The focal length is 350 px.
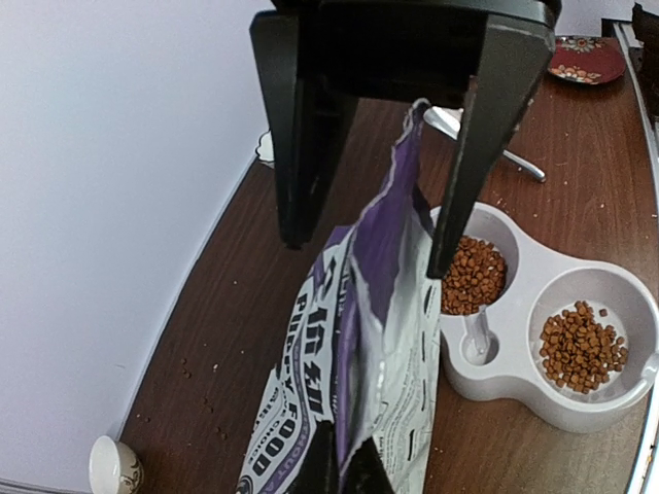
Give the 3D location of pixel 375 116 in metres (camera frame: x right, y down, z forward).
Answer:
(0.065, -0.251, 0.583)

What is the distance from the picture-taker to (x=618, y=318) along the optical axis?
260 millimetres

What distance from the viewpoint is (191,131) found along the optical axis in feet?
1.956

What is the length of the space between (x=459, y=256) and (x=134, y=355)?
22.85 inches

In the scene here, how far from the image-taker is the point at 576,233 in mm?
326

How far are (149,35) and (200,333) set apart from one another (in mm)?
545

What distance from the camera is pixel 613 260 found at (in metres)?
0.291

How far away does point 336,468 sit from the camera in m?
0.066

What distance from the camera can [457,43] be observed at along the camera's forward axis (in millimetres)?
91

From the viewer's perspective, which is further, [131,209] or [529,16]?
[131,209]

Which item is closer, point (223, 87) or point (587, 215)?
point (587, 215)

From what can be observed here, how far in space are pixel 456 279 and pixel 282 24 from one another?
1.023ft

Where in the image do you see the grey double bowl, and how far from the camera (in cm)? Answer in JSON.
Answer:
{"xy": [505, 372], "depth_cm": 25.7}

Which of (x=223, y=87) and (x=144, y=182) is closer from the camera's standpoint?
(x=144, y=182)

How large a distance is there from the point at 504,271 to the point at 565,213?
111 millimetres

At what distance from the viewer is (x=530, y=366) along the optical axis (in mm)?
248

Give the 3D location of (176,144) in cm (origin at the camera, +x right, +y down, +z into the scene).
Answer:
(-30.4, -21.2, 57.8)

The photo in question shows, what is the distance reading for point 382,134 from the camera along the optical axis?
55.1 centimetres
